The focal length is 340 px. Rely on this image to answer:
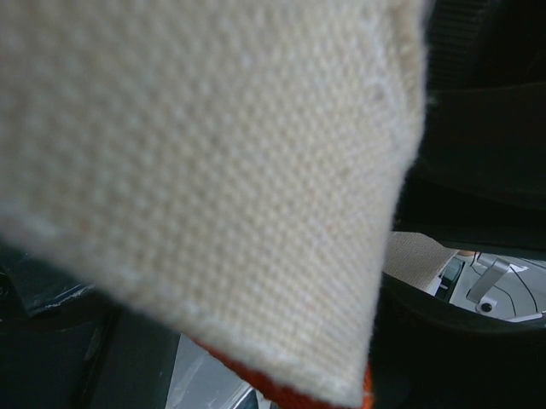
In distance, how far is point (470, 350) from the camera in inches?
2.81

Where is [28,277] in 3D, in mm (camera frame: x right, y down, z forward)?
(-148, 44, 205)

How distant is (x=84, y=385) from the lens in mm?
73

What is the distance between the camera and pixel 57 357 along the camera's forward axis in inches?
2.59

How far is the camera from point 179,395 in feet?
1.452

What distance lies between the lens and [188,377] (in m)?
0.444

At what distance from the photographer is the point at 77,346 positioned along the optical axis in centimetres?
7.0

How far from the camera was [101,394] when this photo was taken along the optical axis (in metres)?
0.074

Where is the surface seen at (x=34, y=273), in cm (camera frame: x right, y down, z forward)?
(-14.6, 4.2, 20.8)

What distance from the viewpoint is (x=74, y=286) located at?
23.6 cm

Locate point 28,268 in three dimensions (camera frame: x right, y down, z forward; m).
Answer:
(-0.147, 0.038, 0.204)

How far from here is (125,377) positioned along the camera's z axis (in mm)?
82
